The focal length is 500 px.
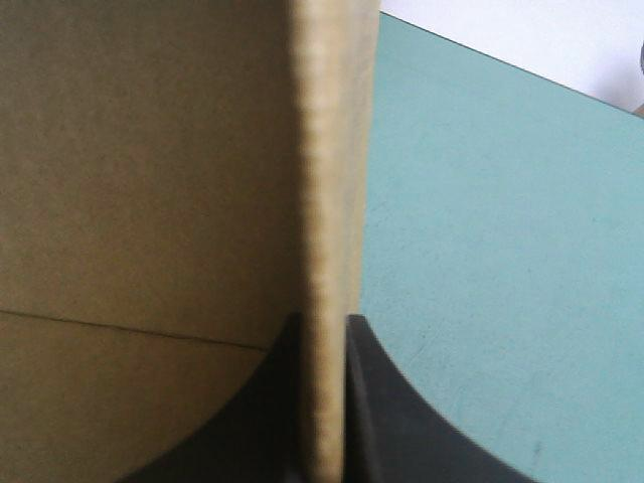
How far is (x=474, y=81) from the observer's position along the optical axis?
1.721 ft

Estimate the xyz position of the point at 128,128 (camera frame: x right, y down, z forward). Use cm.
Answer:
(-6.4, -3.0, 16.6)

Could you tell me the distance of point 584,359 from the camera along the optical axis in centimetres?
42.4

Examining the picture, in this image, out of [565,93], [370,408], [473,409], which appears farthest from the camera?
[565,93]

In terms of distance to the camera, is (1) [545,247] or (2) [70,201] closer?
(2) [70,201]

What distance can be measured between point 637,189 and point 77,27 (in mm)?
514

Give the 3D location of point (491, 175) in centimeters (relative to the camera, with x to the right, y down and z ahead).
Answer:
(16.6, -4.1, 48.4)

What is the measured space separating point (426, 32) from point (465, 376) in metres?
0.357

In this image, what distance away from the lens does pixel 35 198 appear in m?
0.175

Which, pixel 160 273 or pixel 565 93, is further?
pixel 565 93

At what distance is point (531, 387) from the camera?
0.411m

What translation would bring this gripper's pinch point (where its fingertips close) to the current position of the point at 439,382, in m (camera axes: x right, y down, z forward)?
(0.095, 0.102, 0.284)

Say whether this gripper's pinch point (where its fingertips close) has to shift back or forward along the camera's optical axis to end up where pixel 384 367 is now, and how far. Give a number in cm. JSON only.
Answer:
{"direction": "back", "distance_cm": 2.9}

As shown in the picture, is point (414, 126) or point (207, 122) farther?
point (414, 126)

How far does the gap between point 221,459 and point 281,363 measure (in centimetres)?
3.0

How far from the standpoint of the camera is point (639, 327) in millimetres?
440

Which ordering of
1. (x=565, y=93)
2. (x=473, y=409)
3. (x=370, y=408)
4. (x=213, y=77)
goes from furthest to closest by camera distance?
(x=565, y=93) > (x=473, y=409) > (x=213, y=77) > (x=370, y=408)

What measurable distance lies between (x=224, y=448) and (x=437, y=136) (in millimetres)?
461

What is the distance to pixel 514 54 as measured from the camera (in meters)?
0.553

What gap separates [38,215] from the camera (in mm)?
177

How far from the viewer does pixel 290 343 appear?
10.1cm

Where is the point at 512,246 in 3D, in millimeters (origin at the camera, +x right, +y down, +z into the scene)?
(176, 26, 458)

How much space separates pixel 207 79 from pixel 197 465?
0.125 m

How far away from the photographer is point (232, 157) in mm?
167

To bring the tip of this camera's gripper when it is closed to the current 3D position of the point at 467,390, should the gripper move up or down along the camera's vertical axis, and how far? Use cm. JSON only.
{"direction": "down", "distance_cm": 10.8}

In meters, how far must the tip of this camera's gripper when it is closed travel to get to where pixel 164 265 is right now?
0.083

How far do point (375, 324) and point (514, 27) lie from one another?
0.382m
